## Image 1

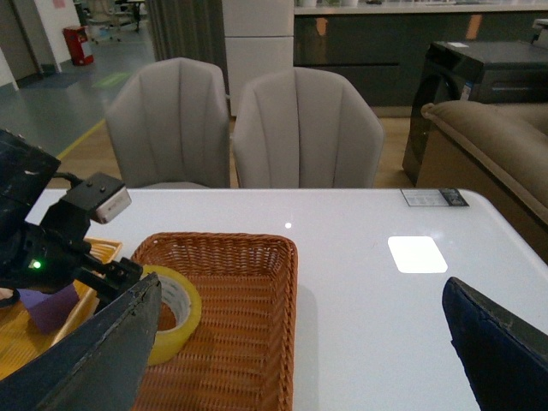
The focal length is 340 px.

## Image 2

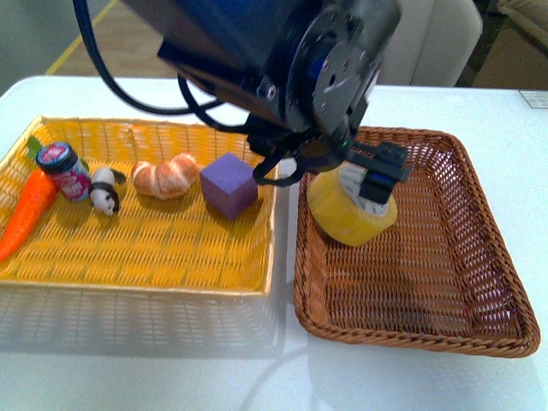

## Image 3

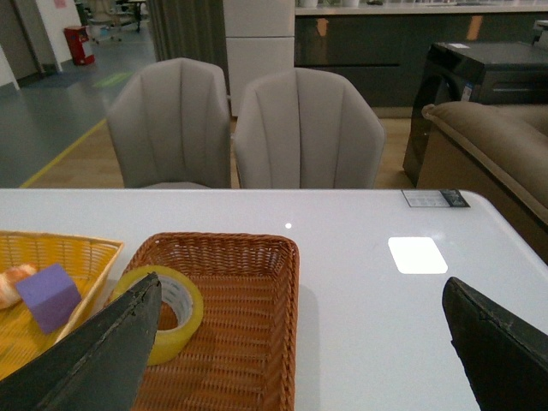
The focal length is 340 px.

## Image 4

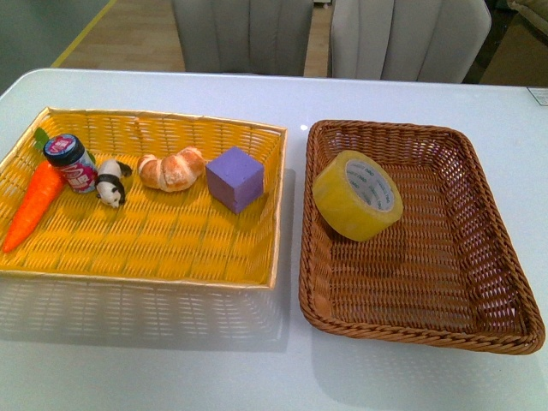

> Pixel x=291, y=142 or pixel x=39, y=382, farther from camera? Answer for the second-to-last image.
pixel x=291, y=142
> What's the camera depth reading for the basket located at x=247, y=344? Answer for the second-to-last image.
44.9 centimeters
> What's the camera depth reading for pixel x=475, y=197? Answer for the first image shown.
80.8 centimeters
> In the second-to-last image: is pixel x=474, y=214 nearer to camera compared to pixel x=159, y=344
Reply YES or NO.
NO
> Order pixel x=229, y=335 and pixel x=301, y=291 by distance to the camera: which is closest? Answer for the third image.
pixel x=229, y=335
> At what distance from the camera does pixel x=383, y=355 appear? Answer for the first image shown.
45.8 centimeters
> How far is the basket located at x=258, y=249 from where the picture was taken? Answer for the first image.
53.8 centimeters
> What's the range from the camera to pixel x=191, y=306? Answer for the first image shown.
43.9 centimeters
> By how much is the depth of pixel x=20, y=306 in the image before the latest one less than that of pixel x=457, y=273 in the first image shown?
8.5 centimeters
